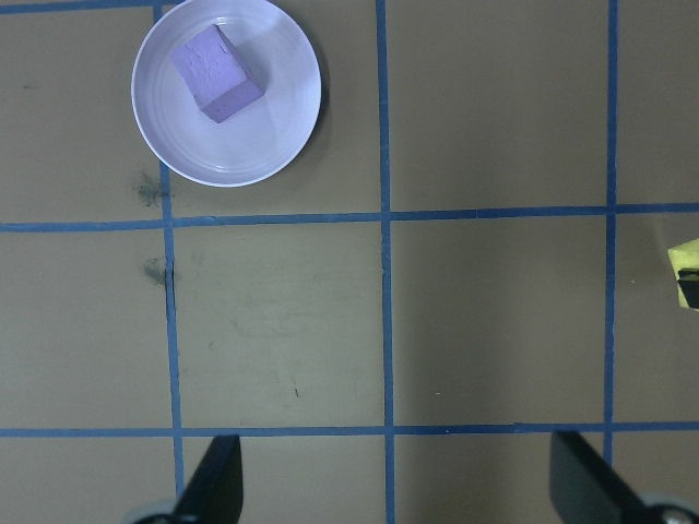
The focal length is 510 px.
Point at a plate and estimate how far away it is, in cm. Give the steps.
Position in the image: (236, 152)
Opposite edges: (131, 93), (320, 93)
Apparent span = 320 − 131 = 189 px
True span ≈ 19.8 cm
Depth = focal length × true span / apparent span = 510 × 19.8 / 189 = 53.4 cm
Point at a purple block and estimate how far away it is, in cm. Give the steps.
Position in the image: (208, 60)
Opposite edges: (190, 90), (240, 58)
Apparent span = √((240 − 190)² + (90 − 58)²) = 59 px
True span ≈ 5.8 cm
Depth = focal length × true span / apparent span = 510 × 5.8 / 59 = 50.1 cm
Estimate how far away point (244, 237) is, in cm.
55.8
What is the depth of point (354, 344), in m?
0.56
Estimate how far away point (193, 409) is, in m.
0.57
